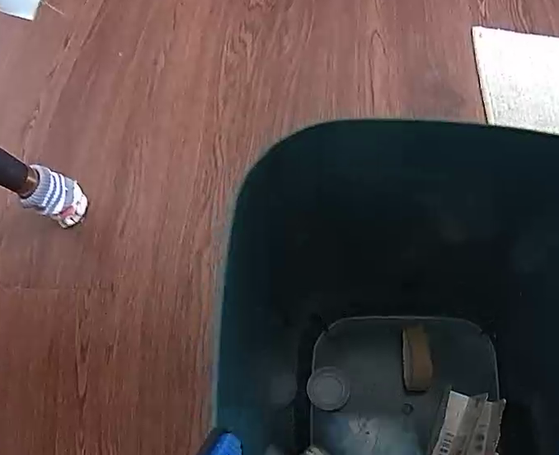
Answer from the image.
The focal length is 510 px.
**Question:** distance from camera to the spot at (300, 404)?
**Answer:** 17.2 in, roughly.

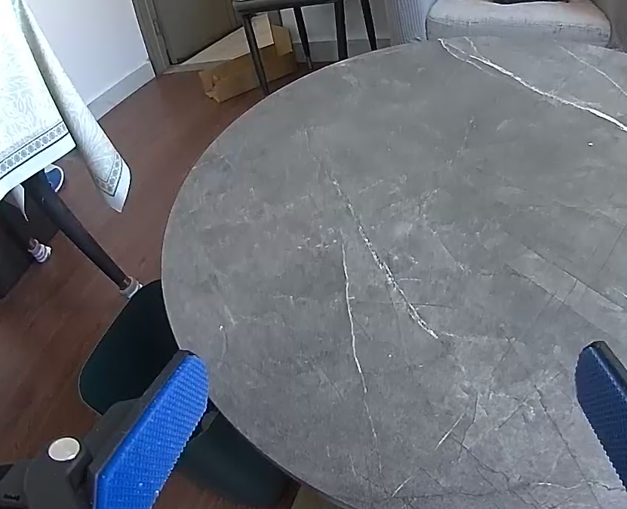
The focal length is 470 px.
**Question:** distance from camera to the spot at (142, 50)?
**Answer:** 88.4 in, roughly.

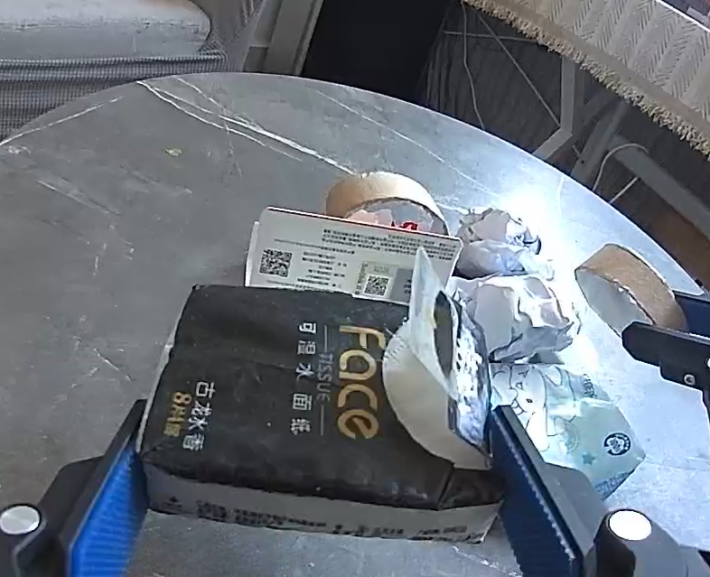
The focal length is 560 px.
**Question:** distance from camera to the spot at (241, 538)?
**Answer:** 5.6 in, roughly.

